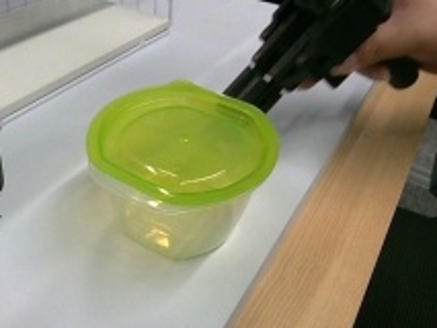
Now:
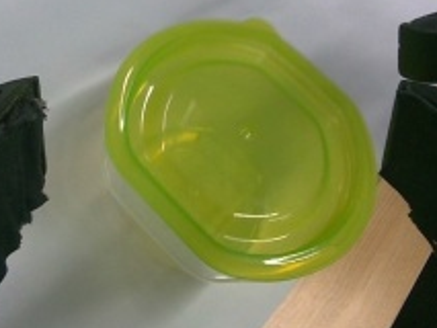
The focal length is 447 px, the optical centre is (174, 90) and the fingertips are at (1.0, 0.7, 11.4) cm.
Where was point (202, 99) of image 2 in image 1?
[149, 131]
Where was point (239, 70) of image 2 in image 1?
[171, 111]
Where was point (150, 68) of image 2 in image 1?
[110, 124]
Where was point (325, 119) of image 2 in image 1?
[237, 119]
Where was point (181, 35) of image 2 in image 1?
[125, 101]
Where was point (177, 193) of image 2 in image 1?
[141, 174]
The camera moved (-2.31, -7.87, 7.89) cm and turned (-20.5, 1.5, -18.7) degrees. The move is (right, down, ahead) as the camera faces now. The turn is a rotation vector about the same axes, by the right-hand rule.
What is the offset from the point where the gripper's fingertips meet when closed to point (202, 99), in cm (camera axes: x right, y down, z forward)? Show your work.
Same point in image 1: (149, 131)
Lens distortion: small
With the camera's turn undone = (149, 131) rotated by (20.5, -1.5, 18.7) degrees = (151, -42)
Parallax in y = -42 - 99 = -141 px
Pixels from centre = -42 - 90 = -132 px
Depth = (focal length · move down - pixels from centre · move ahead) / parallax = (447 · (-7.87) - (-132) · 7.89) / (-141) = (-3517.89 - (-1041.48)) / (-141) = -2476.41 / (-141) = 17.6 cm
Right of the camera = (x - centre x) · depth / focal length = (202 - 174) · 17.6 / 447 = 1.1 cm
Down from the camera = (y - centre y) · depth / focal length = (99 - 90) · 17.6 / 447 = 0.4 cm
Offset = (right, down, depth) - fingertips = (1.1, 0.4, 17.6) - (1.0, 0.7, 11.4) = (0.1, -0.3, 6.2) cm
Between the fingers? no
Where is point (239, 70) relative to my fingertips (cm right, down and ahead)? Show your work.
Same point in image 1: (171, 111)
Lens distortion: small
With the camera's turn undone = (171, 111) rotated by (20.5, -1.5, 18.7) degrees = (179, -55)
Parallax in y = -55 - 70 = -125 px
Pixels from centre = -55 - 90 = -145 px
Depth = (focal length · move down - pixels from centre · move ahead) / parallax = (447 · (-7.87) - (-145) · 7.89) / (-125) = (-3517.89 - (-1144.05)) / (-125) = -2373.84 / (-125) = 19.0 cm
Right of the camera = (x - centre x) · depth / focal length = (239 - 174) · 19.0 / 447 = 2.8 cm
Down from the camera = (y - centre y) · depth / focal length = (70 - 90) · 19.0 / 447 = -0.9 cm
Offset = (right, down, depth) - fingertips = (2.8, -0.9, 19.0) - (1.0, 0.7, 11.4) = (1.8, -1.6, 7.6) cm
Between the fingers? no
